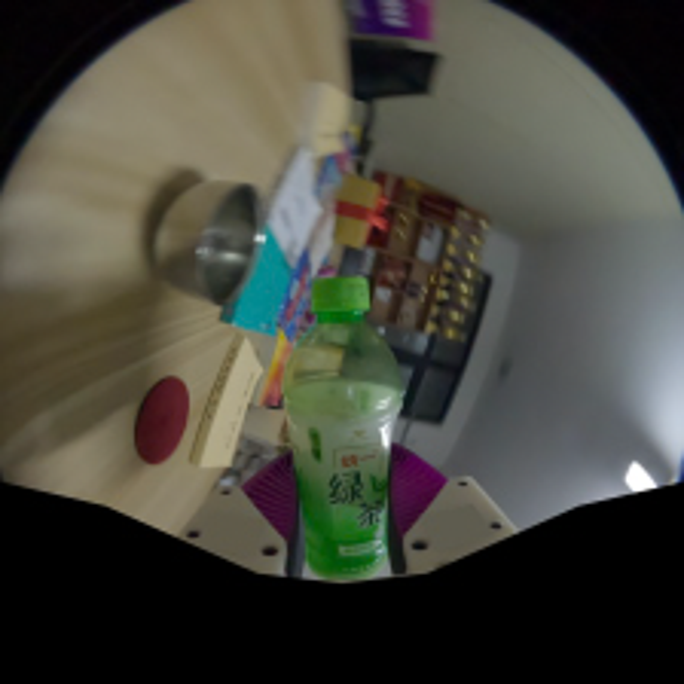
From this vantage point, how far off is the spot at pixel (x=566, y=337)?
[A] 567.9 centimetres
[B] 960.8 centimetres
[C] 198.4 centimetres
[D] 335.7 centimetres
C
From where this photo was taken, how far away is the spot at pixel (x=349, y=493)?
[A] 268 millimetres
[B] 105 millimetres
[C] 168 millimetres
B
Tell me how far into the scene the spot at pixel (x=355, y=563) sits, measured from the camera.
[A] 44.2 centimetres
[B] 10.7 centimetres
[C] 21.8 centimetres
B
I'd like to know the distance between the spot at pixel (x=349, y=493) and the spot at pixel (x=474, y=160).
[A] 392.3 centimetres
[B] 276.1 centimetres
B
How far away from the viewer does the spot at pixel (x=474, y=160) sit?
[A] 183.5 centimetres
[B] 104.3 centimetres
A
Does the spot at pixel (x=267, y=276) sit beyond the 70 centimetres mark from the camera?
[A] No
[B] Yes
A
